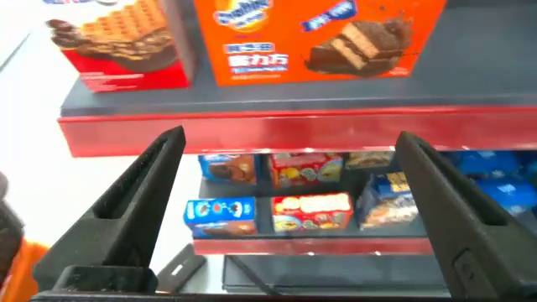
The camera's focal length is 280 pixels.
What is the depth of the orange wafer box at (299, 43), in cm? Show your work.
Real span ~ 17.2 cm
Edge pixels: (205, 43), (424, 43)
Span in the image = 424 - 205 = 219 px
Distance = focal length * real span / span in the image = 280 * 17.2 / 219 = 22.0 cm
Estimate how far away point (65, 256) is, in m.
0.07
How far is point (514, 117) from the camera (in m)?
0.23
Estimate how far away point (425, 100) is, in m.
0.23
